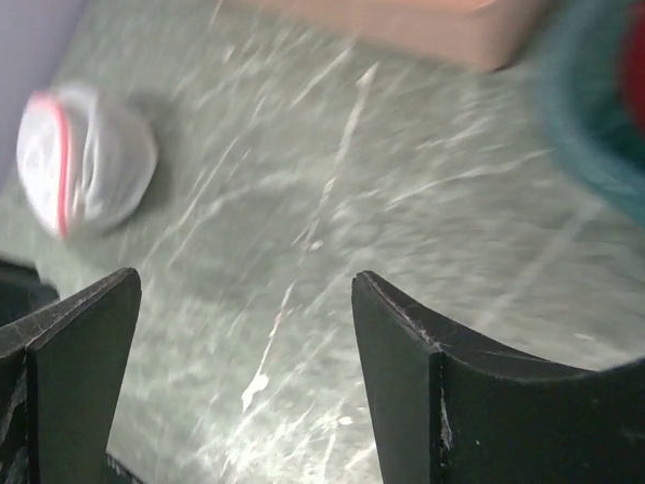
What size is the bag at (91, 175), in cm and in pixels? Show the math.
Actual size ≈ 16.1 cm
Edge pixels: (64, 85), (108, 229)
Size in the image = √((108 - 64)² + (229 - 85)²) = 151 px
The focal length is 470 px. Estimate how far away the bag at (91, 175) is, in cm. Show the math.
Depth = focal length · actual size / size in the image = 470 · 16.1 / 151 = 50.1 cm
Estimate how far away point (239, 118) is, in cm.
49.8
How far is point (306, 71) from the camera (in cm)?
47.4
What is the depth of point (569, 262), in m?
0.31
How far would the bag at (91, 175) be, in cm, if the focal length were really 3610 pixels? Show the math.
Depth = focal length · actual size / size in the image = 3610 · 16.1 / 151 = 384.9 cm
